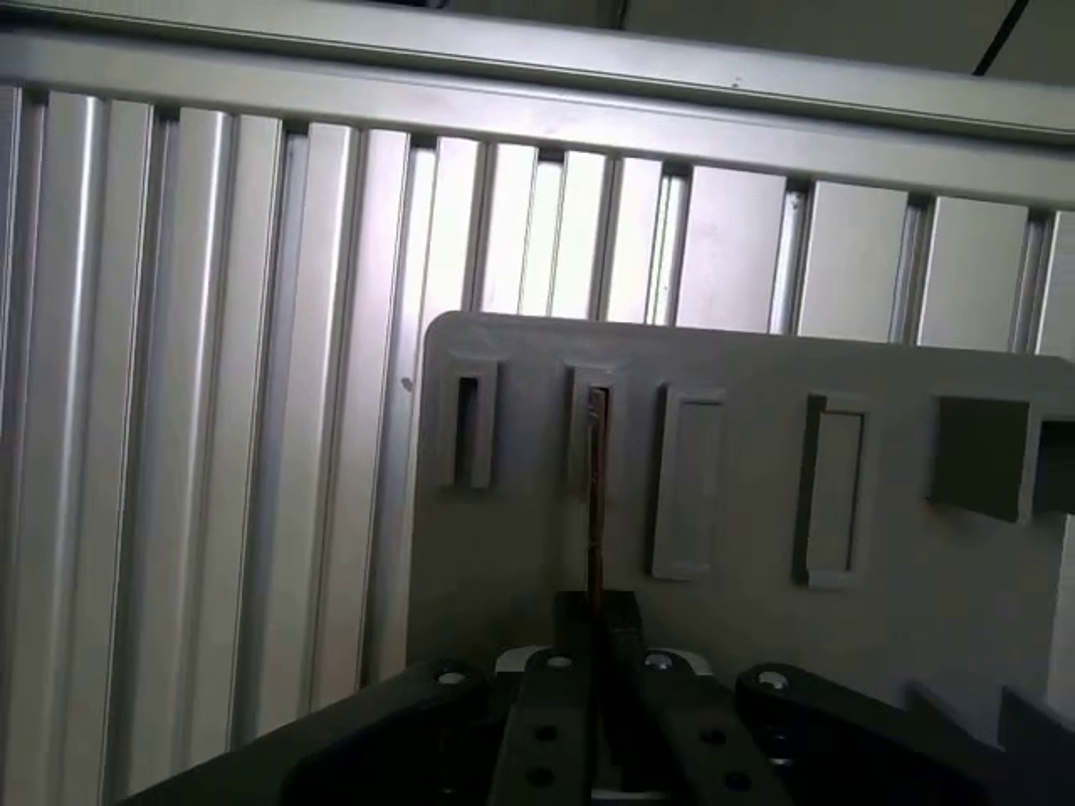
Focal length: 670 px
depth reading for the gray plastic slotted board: 19.8 centimetres
